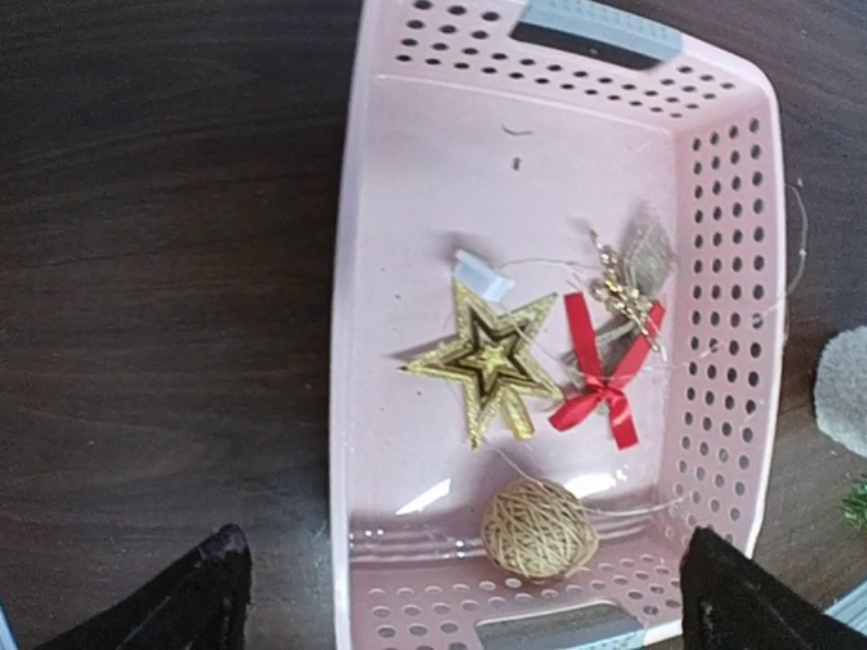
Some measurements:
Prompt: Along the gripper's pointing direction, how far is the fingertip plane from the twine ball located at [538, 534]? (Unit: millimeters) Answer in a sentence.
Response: In the gripper's forward direction, the gap from the tips to the twine ball located at [538, 534] measures 100 mm.

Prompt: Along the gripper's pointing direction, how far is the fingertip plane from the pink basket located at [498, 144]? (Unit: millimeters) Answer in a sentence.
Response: In the gripper's forward direction, the gap from the tips to the pink basket located at [498, 144] measures 216 mm.

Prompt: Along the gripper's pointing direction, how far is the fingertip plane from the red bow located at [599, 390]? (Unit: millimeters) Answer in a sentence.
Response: In the gripper's forward direction, the gap from the tips to the red bow located at [599, 390] measures 168 mm.

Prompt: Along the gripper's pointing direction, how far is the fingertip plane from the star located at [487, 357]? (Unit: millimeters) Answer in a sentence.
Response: In the gripper's forward direction, the gap from the tips to the star located at [487, 357] measures 163 mm.

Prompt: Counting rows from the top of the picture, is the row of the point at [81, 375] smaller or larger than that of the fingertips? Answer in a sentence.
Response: The row number is smaller for the point at [81, 375].

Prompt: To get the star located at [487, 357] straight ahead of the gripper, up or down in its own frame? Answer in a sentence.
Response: In the gripper's frame, the vertical direction toward the star located at [487, 357] is down.

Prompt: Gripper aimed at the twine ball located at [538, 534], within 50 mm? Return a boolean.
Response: False

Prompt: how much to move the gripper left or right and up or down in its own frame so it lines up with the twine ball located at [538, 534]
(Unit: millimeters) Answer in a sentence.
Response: Aligning the claw with the twine ball located at [538, 534] in the gripper's frame takes 35 mm to the right and 113 mm down.

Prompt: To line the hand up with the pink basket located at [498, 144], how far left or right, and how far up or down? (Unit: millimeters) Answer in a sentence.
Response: To aim the arm at the pink basket located at [498, 144], jog it 16 mm to the right and 51 mm up.

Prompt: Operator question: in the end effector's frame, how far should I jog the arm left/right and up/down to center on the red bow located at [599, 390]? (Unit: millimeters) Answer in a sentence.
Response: The alignment correction needed for the red bow located at [599, 390] in gripper coordinates is 73 mm to the right and 74 mm down.

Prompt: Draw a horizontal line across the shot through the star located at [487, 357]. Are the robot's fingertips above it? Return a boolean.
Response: False.

